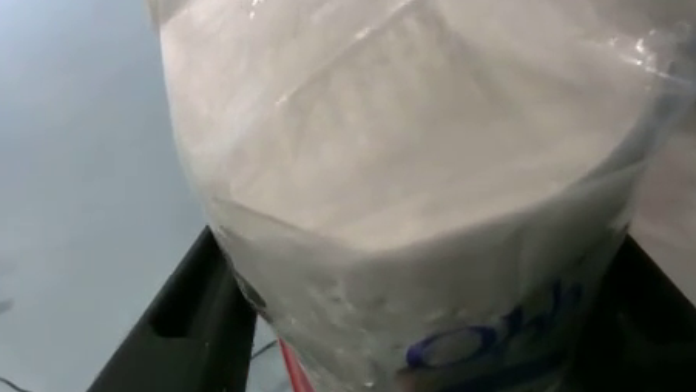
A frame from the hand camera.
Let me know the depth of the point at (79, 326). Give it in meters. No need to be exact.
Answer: 1.21 meters from the camera.
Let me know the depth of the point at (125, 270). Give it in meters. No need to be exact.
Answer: 1.29 meters from the camera.
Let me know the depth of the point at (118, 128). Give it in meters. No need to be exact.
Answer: 1.59 meters from the camera.
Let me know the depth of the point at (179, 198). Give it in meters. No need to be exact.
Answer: 1.41 meters from the camera.
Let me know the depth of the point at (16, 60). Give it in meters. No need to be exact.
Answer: 1.82 meters from the camera.
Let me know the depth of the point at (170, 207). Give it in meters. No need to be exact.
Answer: 1.40 meters from the camera.
